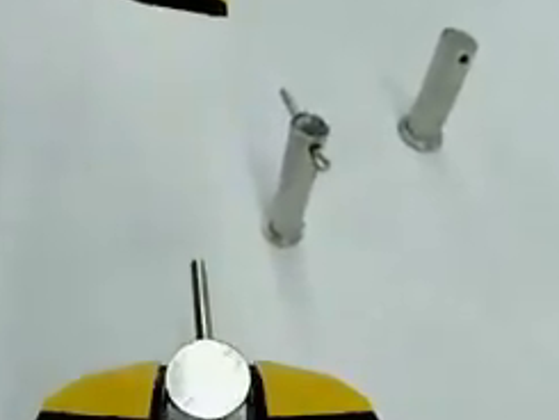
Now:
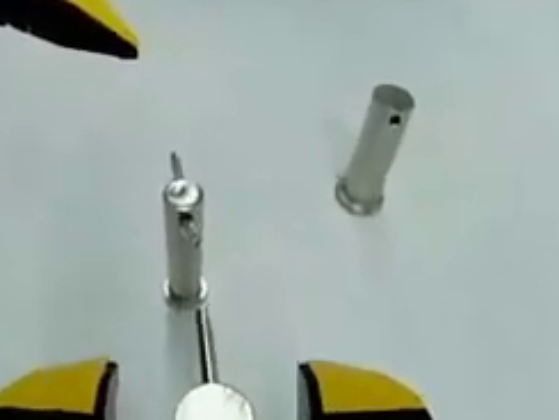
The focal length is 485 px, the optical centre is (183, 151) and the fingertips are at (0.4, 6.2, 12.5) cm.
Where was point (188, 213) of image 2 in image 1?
[316, 143]
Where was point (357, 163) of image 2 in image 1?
[422, 102]
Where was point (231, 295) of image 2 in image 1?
[324, 232]
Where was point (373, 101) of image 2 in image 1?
[440, 42]
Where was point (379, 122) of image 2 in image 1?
[448, 61]
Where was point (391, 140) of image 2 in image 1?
[457, 79]
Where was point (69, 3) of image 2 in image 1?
out of view
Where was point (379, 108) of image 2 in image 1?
[448, 48]
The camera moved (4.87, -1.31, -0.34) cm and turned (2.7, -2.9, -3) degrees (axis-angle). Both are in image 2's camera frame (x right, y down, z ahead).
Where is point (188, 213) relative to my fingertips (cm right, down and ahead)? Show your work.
Same point in image 1: (316, 143)
Lens distortion: small
Corrected for the turn = (316, 143) rotated by (-2.7, 2.9, 3) degrees = (343, 174)
Shift in x = 343 - 188 = 155 px
Pixels from centre = 343 - 183 = 160 px
Depth = (focal length × move right - pixels from centre × move ahead) / shift = (485 × 4.87 - 160 × (-0.34)) / 155 = (2361.95 - (-54.4)) / 155 = 2416.35 / 155 = 15.6 cm
Right of the camera = (x - centre x) × depth / focal length = (188 - 183) × 15.6 / 485 = 0.2 cm
Down from the camera = (y - centre y) × depth / focal length = (213 - 151) × 15.6 / 485 = 2.0 cm
From the fingertips = (right, down, depth) - fingertips = (0.2, 2.0, 15.6) - (0.4, 6.2, 12.5) = (-0.2, -4.2, 3.1) cm
Between the fingers? no
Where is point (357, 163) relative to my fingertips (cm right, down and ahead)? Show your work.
Same point in image 1: (422, 102)
Lens distortion: too large to triangulate
Depth ≈ 21.9 cm
Right of the camera ≈ 8.2 cm
Down from the camera ≈ 0.5 cm
From the fingertips = (right, down, depth) - fingertips = (8.2, 0.5, 21.9) - (0.4, 6.2, 12.5) = (7.8, -5.7, 9.4) cm
Between the fingers? no
